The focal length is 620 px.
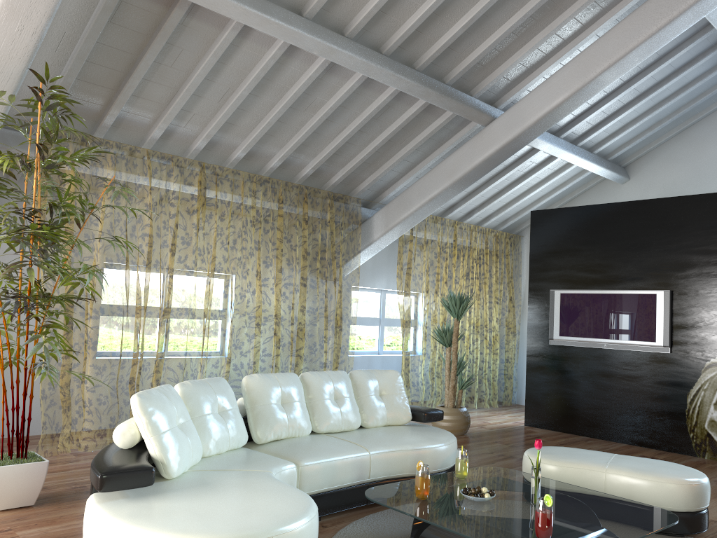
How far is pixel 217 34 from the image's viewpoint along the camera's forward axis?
468cm

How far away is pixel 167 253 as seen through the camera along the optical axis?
1058 cm

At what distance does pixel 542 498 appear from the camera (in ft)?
8.73

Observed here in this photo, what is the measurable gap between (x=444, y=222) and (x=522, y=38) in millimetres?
9080

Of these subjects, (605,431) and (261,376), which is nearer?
(261,376)

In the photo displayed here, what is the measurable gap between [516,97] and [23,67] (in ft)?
14.7

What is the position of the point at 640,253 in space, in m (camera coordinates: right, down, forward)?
(3.01, -0.17, 6.64)

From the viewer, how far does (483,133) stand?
6291 millimetres

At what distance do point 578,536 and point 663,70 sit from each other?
5.75 metres

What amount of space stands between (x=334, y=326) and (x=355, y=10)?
23.1 feet

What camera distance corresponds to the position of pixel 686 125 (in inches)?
312

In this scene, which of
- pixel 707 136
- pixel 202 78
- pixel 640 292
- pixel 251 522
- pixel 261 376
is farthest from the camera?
pixel 707 136

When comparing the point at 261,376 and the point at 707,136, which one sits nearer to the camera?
the point at 261,376

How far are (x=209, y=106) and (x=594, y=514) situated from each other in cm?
426

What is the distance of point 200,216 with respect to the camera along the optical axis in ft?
36.2

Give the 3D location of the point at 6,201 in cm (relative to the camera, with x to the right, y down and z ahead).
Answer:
(-308, -59, 543)

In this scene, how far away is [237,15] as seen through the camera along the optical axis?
13.9ft

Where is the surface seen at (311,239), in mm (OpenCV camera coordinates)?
(-844, -527, 11253)

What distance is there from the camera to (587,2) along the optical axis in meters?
5.35

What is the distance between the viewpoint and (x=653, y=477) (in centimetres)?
369

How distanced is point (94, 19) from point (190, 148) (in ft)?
5.47

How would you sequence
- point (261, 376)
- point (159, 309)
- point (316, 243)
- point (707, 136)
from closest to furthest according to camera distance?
1. point (261, 376)
2. point (707, 136)
3. point (159, 309)
4. point (316, 243)

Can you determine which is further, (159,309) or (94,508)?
(159,309)
